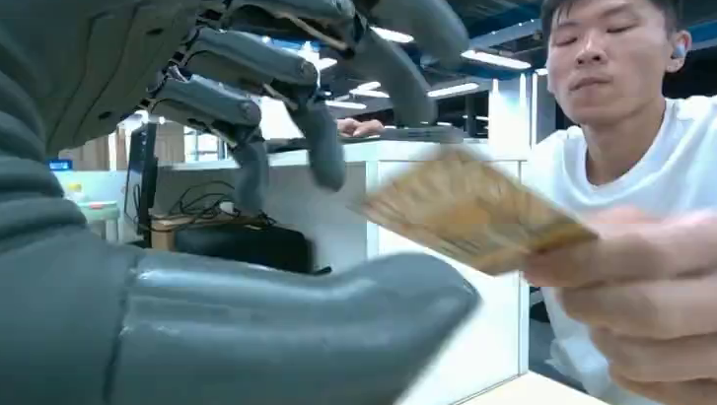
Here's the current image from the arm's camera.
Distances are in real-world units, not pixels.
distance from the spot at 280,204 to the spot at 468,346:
53.3cm
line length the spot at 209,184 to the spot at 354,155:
73.5cm
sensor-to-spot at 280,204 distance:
87.9cm
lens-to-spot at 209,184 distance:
102.8cm
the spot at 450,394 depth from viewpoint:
43.6cm
